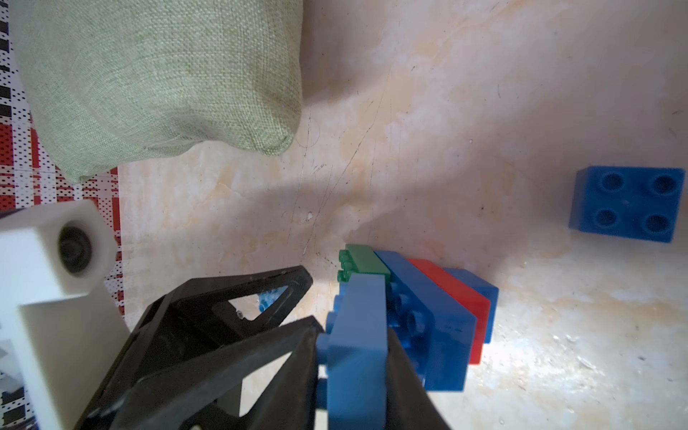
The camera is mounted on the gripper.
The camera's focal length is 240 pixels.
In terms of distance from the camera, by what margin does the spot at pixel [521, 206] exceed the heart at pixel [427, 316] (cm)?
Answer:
5.3 cm
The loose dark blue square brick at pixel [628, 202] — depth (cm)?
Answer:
11.5 cm
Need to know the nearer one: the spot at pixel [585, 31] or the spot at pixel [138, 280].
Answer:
the spot at pixel [585, 31]
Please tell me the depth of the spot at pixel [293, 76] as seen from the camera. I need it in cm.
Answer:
14.3 cm
